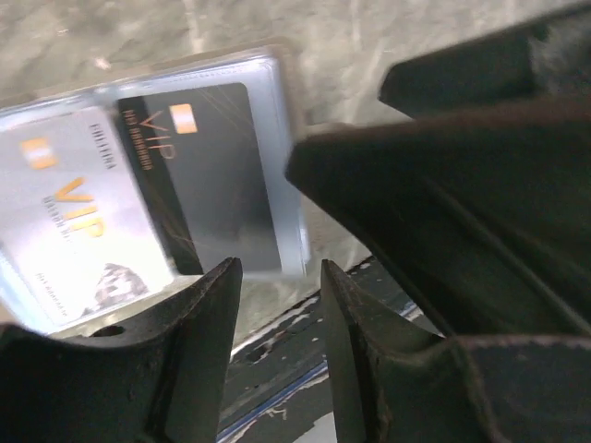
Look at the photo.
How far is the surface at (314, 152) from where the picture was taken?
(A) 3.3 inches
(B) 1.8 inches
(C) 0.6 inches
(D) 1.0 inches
A
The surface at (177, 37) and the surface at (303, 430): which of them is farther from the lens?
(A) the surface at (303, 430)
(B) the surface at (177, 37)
A
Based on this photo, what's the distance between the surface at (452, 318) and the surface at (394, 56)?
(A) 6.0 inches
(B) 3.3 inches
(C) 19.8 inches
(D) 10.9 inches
A
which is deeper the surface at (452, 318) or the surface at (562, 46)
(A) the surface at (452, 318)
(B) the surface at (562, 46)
B
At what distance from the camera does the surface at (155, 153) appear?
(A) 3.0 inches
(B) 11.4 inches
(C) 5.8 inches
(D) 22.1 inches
C
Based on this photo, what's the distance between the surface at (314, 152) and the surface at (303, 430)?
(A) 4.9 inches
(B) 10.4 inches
B
